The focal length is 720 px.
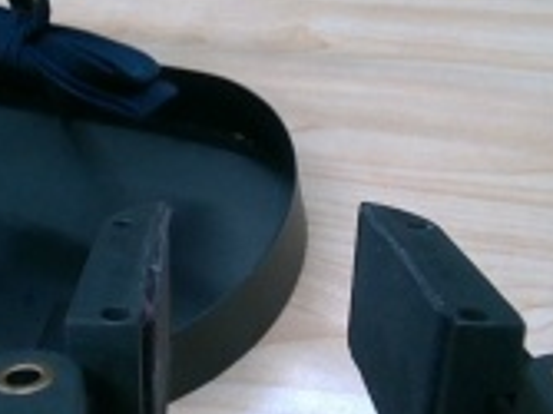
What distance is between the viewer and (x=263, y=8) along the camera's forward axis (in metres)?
0.398

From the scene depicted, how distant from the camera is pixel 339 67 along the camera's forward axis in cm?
34.4

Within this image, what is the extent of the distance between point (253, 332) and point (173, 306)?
0.035 metres

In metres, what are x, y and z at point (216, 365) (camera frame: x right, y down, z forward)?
(-0.019, 0.050, 0.224)

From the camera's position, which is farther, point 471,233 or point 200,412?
point 471,233

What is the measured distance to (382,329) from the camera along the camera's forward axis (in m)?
0.094

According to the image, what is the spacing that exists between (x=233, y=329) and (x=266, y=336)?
2.1 cm

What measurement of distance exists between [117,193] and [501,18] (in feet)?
0.648

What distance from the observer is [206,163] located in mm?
302

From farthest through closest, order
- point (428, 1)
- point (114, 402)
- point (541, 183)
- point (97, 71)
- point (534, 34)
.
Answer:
point (428, 1)
point (534, 34)
point (541, 183)
point (97, 71)
point (114, 402)

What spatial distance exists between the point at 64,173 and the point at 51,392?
0.261 m

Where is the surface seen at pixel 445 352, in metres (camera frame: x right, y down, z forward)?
(0.017, 0.015, 0.076)

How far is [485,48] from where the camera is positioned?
33.7 cm

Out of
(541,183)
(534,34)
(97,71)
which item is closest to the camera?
(97,71)

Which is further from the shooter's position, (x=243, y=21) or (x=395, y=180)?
(x=243, y=21)

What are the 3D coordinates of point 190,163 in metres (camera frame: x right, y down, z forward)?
(-0.037, -0.018, 0.304)

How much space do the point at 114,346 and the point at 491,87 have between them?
10.71 inches

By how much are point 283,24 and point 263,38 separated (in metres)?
0.014

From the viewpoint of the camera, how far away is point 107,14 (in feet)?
1.391

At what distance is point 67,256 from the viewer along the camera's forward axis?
0.275 meters

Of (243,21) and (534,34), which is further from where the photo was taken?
(243,21)

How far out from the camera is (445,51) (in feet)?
1.117

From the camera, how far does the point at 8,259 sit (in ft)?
0.917
